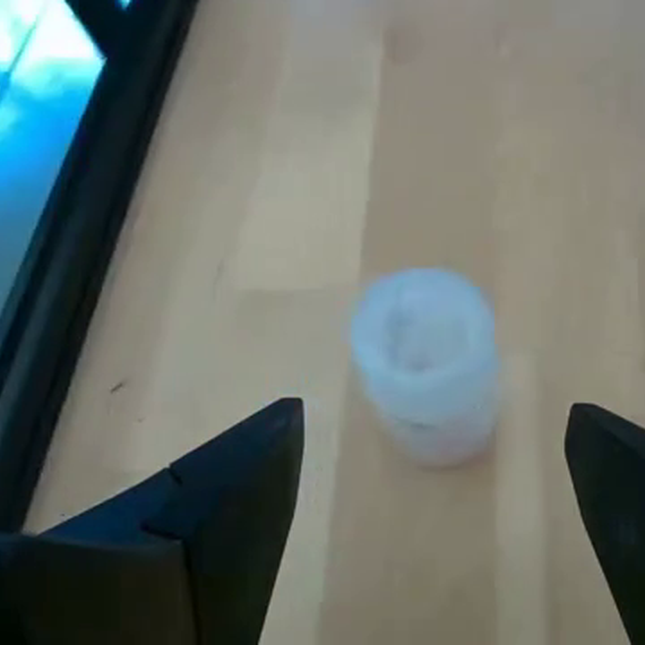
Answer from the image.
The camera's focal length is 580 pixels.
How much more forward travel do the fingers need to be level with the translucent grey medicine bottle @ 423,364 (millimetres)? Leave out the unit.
17

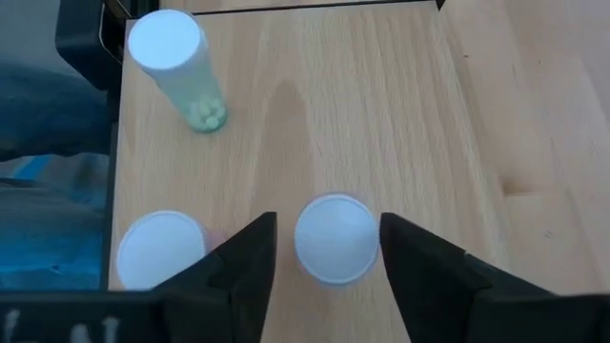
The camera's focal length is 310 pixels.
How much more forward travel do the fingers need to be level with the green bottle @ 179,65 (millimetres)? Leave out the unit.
20

